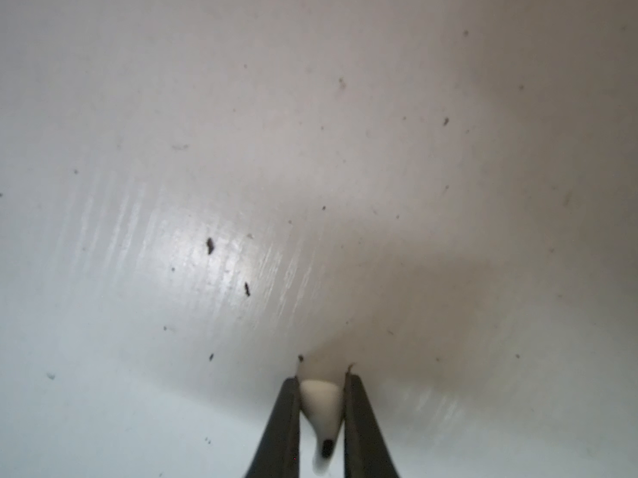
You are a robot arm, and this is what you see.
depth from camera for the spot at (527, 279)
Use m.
Close to 0.090 metres.

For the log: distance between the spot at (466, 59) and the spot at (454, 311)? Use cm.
Just about 6.9 centimetres.

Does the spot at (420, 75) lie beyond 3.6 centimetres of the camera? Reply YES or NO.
YES

